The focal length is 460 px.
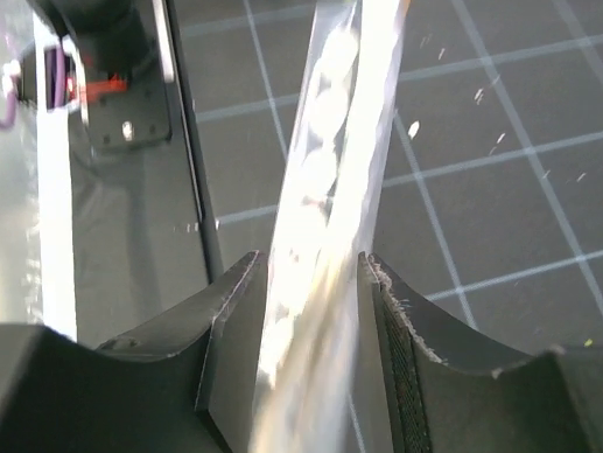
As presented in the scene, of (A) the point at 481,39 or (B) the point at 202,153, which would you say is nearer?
(B) the point at 202,153

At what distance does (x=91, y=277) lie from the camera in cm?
36.6

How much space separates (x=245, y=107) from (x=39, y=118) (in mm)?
187

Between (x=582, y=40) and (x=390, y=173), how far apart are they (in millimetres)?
256

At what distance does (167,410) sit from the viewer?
6.3cm

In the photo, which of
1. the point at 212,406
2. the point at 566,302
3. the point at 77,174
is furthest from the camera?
the point at 77,174

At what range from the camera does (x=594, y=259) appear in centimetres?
36.7

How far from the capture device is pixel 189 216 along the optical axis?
0.38 meters

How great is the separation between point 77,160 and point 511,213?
377mm

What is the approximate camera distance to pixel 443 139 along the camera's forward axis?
406 millimetres

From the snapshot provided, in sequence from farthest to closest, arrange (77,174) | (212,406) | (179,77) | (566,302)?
(179,77), (77,174), (566,302), (212,406)

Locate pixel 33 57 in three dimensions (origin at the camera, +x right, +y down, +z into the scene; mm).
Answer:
(-259, -163, 440)

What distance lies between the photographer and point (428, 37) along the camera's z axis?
1.458 feet

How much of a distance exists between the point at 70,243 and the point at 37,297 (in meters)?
0.05

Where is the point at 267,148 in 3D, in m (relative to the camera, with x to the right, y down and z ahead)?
(-0.030, -0.069, 0.406)

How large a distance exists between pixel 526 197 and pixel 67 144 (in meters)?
0.41

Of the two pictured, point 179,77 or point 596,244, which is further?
point 179,77

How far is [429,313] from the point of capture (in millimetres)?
89

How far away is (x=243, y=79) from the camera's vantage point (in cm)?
43.1

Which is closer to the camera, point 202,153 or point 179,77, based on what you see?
point 202,153

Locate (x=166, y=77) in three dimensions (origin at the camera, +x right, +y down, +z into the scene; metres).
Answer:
(-0.128, -0.141, 0.429)

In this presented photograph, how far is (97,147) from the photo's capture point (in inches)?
15.73

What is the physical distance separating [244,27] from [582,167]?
13.65 inches
